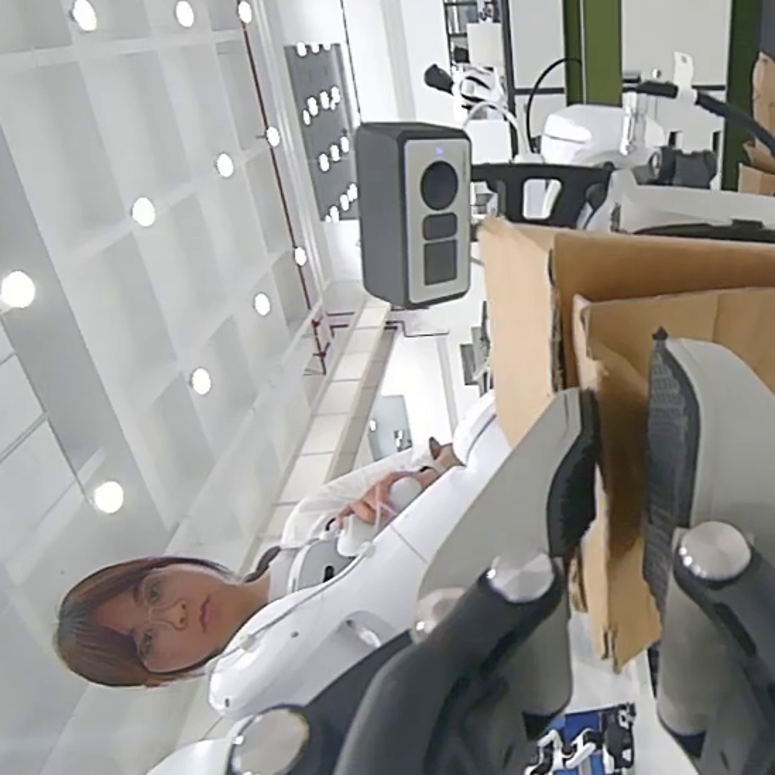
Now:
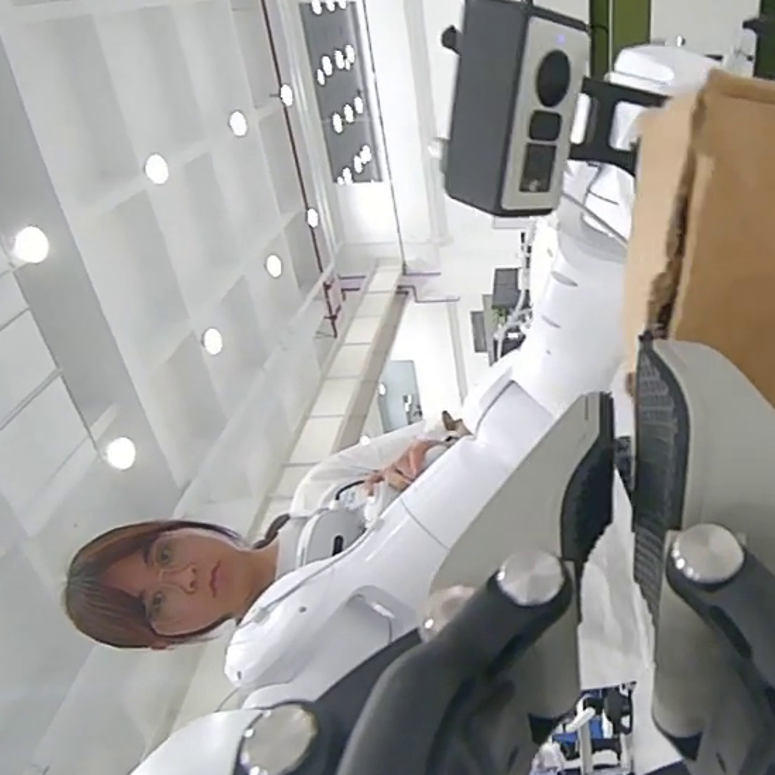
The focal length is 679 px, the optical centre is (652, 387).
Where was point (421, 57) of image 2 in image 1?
[405, 96]
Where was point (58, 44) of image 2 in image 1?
[44, 91]
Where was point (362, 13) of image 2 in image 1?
[346, 54]
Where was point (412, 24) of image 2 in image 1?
[396, 64]
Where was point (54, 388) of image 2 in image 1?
[41, 433]
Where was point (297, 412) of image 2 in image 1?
[286, 451]
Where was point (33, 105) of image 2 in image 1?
[19, 151]
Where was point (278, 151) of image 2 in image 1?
[265, 191]
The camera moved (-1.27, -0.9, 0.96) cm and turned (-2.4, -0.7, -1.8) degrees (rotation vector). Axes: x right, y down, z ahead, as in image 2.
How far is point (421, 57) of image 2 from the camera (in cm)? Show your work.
Match in image 1: (405, 96)
Lens distortion: small
With the camera's turn undone = (405, 96) rotated by (2.4, 0.7, 1.8) degrees = (420, 55)
Disparity in y = 55 − 57 = -2 px, too small to triangulate
Estimated depth ≈ 602.9 cm
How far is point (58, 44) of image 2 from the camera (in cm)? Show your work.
Match in image 1: (44, 91)
Lens distortion: too large to triangulate
Estimated depth ≈ 397.0 cm
